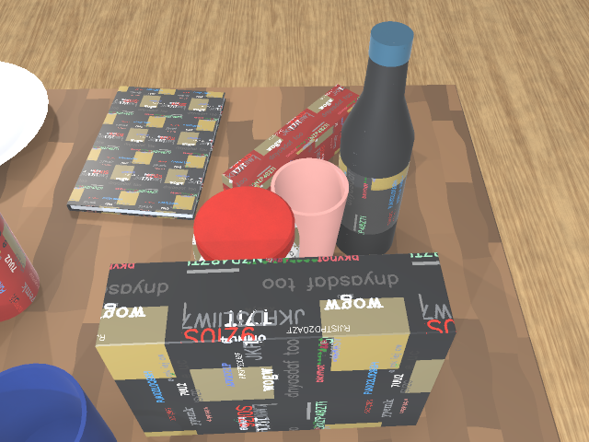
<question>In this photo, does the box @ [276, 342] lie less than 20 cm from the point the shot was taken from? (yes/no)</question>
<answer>No.</answer>
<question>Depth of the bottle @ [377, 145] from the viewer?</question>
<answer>46.2 cm.</answer>
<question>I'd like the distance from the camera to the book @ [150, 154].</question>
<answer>65.2 cm.</answer>
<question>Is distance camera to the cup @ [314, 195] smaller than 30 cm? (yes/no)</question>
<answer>No.</answer>
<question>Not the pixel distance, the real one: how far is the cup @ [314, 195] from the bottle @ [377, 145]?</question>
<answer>9.8 cm.</answer>
